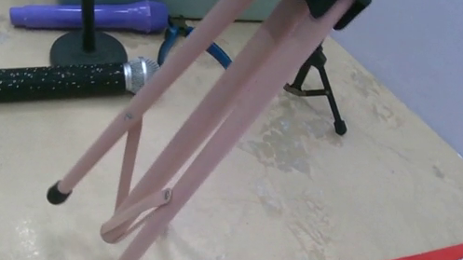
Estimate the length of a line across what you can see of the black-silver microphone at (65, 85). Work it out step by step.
Physical size ≈ 4.0 cm
Edges: (64, 67), (67, 98)
Apparent size = √((67 - 64)² + (98 - 67)²) = 31 px
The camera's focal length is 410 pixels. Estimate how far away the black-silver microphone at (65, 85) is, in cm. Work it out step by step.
Distance = focal length · physical size / apparent size = 410 · 4.0 / 31 = 52.9 cm
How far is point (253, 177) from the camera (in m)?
0.52
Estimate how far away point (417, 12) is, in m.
0.62
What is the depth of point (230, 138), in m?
0.27
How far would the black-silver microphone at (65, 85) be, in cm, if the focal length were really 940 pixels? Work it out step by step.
Distance = focal length · physical size / apparent size = 940 · 4.0 / 31 = 121.3 cm
